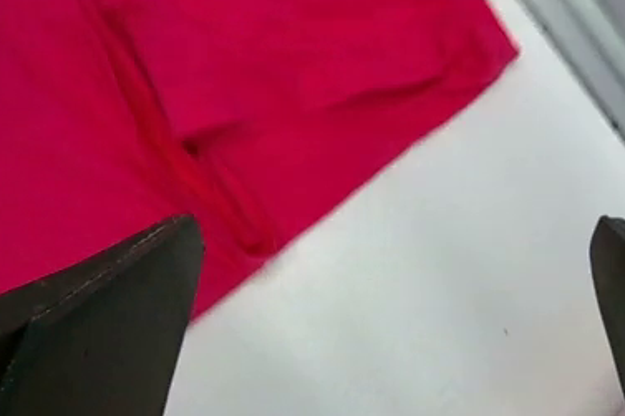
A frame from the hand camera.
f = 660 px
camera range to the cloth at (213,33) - 15.8 inches
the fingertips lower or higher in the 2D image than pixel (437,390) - higher
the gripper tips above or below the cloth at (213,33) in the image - below
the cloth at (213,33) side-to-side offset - left: 4.4 inches
